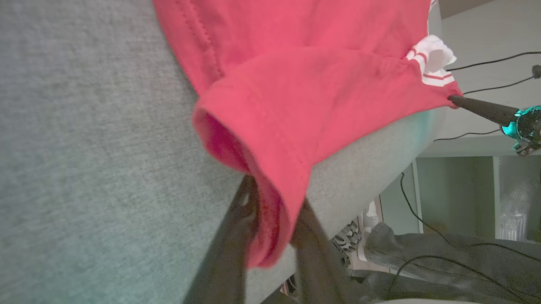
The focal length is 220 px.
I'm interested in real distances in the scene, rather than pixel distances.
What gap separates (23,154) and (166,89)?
60mm

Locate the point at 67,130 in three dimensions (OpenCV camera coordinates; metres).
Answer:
(-0.079, -0.009, 0.083)

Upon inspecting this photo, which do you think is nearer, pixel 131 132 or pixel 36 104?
pixel 36 104

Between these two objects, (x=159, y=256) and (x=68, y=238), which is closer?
(x=68, y=238)

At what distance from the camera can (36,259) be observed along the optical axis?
7.6 centimetres

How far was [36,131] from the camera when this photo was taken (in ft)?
0.251

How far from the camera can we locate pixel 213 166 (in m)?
0.127

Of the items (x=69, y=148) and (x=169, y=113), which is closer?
(x=69, y=148)

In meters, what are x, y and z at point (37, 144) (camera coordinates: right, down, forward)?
(-0.086, -0.003, 0.077)

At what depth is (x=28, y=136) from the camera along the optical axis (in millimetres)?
75

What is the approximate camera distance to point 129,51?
0.097 metres

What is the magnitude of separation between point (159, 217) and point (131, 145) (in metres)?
0.037

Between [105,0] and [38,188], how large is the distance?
3.18 inches

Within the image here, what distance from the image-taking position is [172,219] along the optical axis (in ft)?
0.367

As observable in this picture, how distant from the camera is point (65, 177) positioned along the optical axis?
8.2 cm

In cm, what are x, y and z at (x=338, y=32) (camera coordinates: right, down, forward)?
(5.5, -9.7, 17.9)

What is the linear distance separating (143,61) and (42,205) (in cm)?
7.2

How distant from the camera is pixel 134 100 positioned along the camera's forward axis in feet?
0.325

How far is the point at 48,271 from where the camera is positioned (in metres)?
0.078
